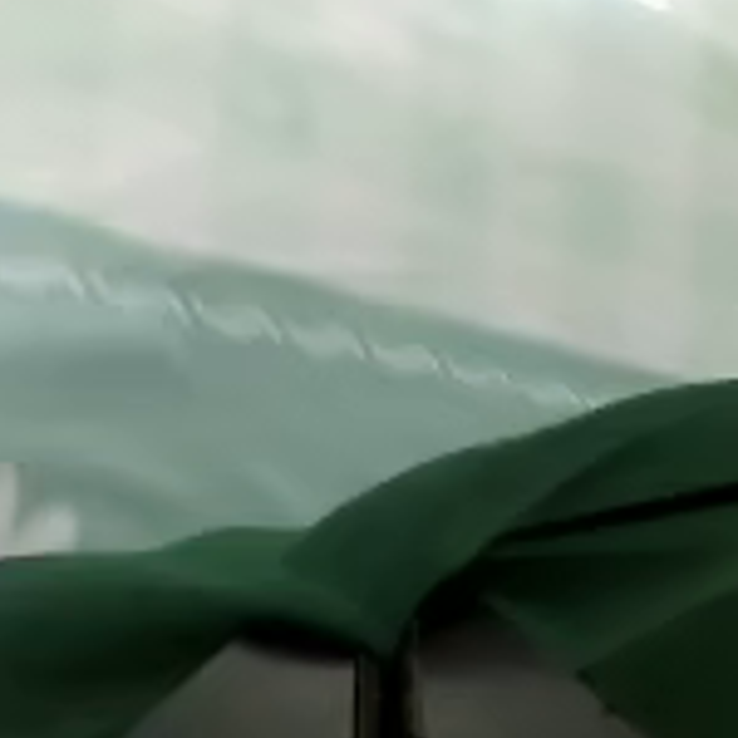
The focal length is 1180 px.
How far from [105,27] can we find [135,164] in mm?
43

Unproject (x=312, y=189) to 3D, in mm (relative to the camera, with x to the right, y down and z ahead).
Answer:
(-19, -60, 400)

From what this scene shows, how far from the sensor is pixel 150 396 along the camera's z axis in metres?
0.364

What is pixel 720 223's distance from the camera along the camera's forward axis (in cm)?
49.9

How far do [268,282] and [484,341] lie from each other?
0.289 ft

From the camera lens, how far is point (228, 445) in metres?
0.375

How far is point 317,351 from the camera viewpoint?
39.5 cm

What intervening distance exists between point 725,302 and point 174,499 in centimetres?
25.8

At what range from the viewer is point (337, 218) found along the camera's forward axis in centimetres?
40.5

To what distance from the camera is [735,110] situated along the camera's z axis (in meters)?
0.511

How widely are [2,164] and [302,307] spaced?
4.09 inches

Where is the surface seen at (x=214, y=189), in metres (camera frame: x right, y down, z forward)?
(-0.050, -0.058, 0.382)

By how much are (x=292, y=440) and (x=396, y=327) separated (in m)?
0.057

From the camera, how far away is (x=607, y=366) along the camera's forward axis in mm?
460

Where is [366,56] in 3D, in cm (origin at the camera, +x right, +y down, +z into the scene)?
(-0.1, -10.9, 41.7)

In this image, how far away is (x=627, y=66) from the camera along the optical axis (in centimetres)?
48.0

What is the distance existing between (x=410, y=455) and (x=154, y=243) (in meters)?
0.113

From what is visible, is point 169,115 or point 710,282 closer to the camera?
point 169,115

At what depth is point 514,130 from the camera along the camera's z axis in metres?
0.448

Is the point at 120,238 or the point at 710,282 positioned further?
the point at 710,282
